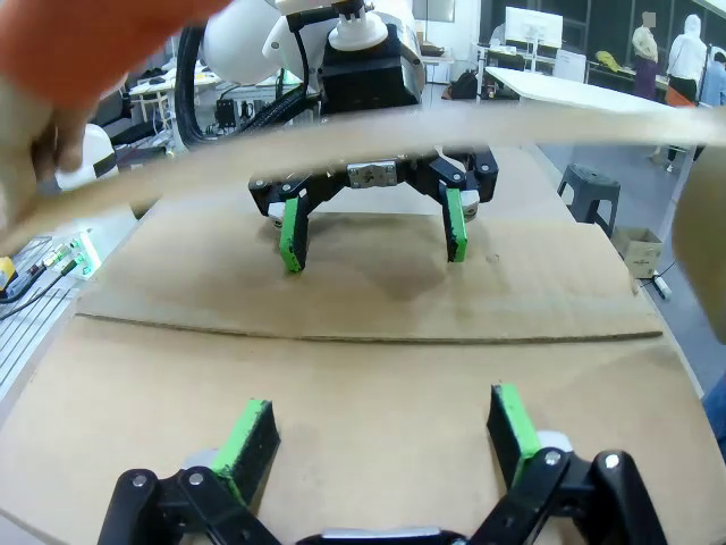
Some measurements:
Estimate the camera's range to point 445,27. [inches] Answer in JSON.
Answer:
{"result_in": 159.4}
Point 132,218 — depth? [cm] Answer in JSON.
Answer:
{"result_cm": 64.7}
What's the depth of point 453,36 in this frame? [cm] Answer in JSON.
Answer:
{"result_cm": 409.0}
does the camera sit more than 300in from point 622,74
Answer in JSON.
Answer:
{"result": false}
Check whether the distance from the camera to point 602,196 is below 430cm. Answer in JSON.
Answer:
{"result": true}
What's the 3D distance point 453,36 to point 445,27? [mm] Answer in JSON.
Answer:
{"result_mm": 142}
